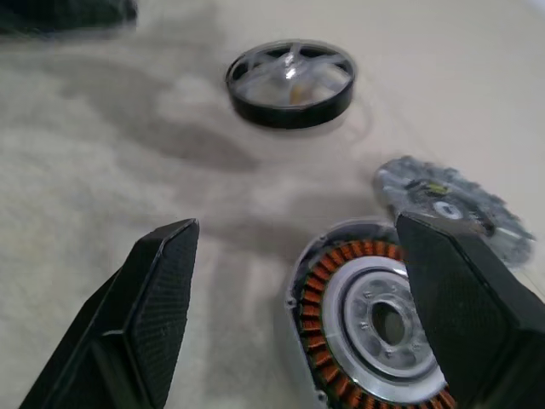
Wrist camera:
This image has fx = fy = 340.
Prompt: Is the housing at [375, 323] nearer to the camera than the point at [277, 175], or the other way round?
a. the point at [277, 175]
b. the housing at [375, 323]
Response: b

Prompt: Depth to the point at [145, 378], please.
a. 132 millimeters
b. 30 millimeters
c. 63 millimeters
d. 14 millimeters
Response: c

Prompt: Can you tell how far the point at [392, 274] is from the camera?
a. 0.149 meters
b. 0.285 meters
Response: a

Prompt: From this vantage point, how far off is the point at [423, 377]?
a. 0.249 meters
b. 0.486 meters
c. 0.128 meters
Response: c

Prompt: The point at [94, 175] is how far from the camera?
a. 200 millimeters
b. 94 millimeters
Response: a

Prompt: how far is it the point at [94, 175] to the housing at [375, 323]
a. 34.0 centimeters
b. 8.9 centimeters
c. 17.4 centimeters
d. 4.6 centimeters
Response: c

